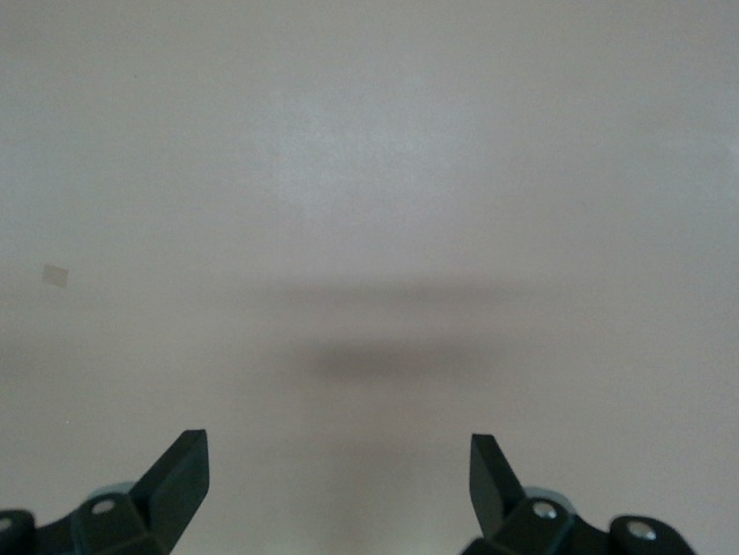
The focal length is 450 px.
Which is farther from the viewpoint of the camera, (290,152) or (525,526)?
(290,152)

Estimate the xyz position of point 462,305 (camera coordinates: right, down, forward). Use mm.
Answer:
(112, 33, 557)

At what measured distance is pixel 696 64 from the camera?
1.694 ft

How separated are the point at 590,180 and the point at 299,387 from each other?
1.446ft

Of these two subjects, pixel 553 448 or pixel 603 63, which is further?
pixel 553 448

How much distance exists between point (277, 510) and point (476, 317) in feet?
1.216

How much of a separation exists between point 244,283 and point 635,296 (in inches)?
19.26

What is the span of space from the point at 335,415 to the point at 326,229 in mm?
239

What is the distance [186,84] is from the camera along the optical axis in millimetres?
515

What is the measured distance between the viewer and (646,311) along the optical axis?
0.561 m

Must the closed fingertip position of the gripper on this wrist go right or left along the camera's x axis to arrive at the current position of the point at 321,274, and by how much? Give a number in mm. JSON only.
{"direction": "left", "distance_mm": 52}

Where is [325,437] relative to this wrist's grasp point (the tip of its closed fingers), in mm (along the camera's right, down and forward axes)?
(-51, 147, 419)

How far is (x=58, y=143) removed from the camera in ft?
1.718

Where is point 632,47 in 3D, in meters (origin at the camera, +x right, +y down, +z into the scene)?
(0.301, -0.268, 0.513)

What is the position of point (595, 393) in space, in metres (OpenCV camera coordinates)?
(0.289, 0.149, 0.577)

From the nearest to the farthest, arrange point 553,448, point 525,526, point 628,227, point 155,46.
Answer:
point 525,526, point 155,46, point 628,227, point 553,448

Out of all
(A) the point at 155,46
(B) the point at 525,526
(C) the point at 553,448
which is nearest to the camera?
(B) the point at 525,526

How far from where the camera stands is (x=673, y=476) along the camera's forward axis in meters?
0.595

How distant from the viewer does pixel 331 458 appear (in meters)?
0.587

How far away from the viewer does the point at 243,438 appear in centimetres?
58.2

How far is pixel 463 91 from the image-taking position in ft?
1.701

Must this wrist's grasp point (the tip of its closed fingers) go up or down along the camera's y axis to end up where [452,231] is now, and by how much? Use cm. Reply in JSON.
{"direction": "up", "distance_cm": 11.7}

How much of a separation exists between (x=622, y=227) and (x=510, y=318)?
17.6 centimetres

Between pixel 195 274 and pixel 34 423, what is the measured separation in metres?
0.297

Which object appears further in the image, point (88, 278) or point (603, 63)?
point (88, 278)

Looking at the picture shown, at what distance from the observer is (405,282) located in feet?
1.810

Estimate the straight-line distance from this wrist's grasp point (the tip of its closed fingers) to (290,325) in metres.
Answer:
0.405
